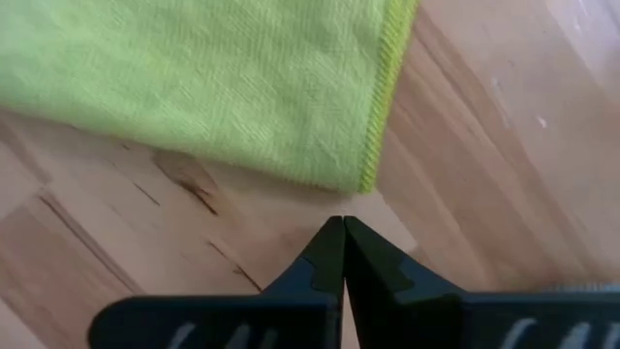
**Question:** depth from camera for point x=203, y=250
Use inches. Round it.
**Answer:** About 5 inches.

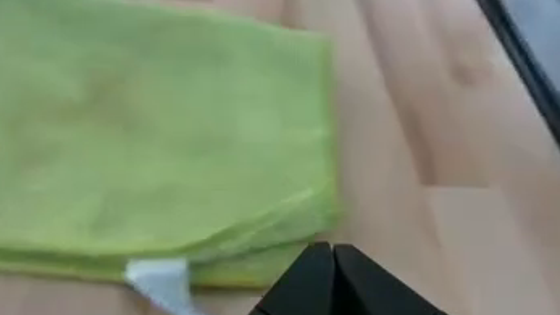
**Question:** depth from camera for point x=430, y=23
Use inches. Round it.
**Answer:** About 13 inches.

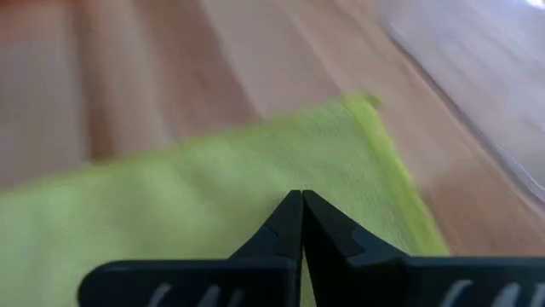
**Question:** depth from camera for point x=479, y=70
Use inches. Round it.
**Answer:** About 5 inches.

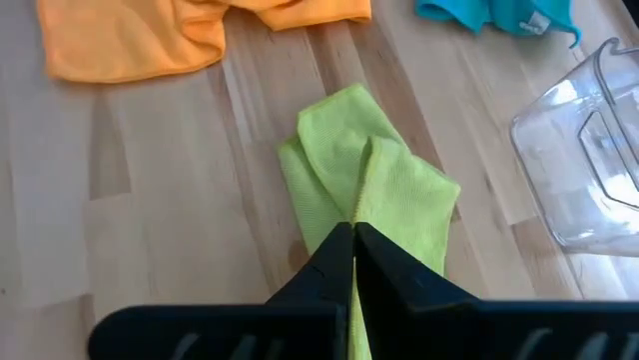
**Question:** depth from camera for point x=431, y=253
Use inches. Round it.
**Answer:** About 11 inches.

